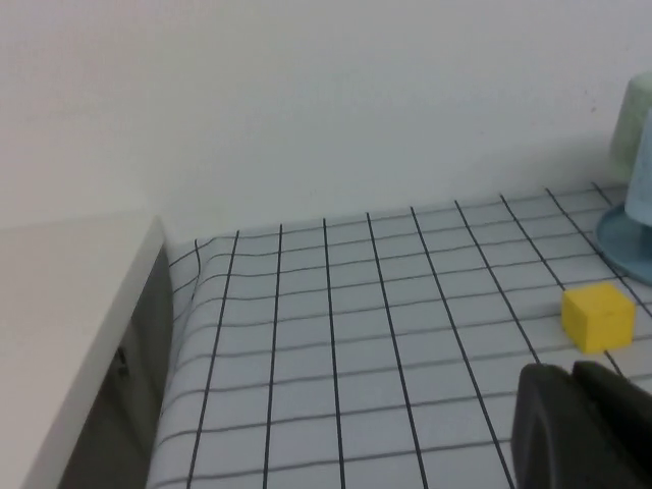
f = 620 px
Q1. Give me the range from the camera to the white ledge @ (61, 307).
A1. about 60cm

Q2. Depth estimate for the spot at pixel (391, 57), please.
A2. about 67cm

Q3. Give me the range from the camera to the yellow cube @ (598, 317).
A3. about 48cm

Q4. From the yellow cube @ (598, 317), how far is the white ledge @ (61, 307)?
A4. about 48cm

